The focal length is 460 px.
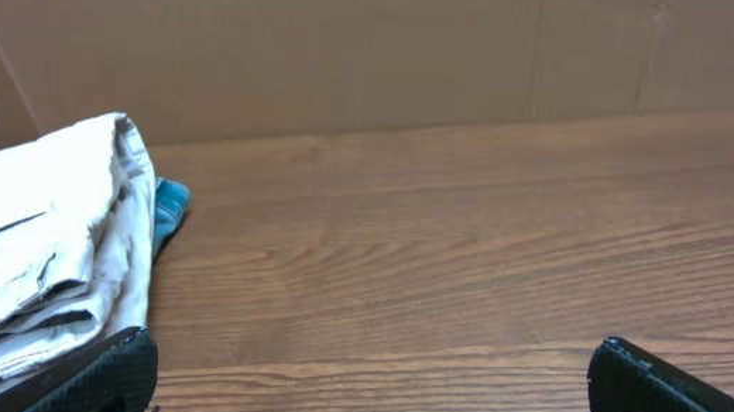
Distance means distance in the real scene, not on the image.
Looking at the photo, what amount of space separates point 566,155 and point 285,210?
12.64 inches

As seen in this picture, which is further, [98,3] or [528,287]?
[98,3]

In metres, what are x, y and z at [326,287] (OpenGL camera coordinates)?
(-0.031, -0.063, -0.359)

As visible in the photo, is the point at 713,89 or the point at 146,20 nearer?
the point at 146,20

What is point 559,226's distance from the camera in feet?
1.328

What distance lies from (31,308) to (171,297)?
12.0cm

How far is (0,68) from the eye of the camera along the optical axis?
56.6 cm

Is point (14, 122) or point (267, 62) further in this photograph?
point (14, 122)

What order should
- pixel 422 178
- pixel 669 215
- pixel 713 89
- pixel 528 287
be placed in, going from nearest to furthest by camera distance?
pixel 528 287 → pixel 669 215 → pixel 422 178 → pixel 713 89

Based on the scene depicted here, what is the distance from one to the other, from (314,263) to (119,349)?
30.2 centimetres

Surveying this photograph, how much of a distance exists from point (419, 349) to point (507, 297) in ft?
0.267

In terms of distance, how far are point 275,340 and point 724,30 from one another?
2.097ft

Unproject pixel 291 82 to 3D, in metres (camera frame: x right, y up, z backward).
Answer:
(-0.095, 0.156, -0.577)

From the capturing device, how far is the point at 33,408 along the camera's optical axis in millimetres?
64

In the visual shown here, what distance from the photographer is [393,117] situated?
60.4 centimetres

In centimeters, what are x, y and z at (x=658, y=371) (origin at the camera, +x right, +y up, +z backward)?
(4.8, -2.7, -7.5)

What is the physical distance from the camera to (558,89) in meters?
0.587

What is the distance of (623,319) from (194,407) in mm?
284

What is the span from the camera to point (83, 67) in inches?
22.20

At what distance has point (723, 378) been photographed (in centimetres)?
26.8

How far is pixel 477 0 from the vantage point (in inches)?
20.70

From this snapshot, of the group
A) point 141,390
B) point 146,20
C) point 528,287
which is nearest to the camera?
point 141,390

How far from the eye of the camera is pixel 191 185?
0.517 m
